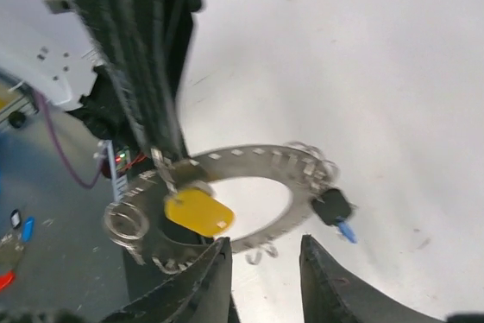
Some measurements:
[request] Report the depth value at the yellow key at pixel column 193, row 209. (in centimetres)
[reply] around 19.0 cm
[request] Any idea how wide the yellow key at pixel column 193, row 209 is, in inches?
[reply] around 0.9 in
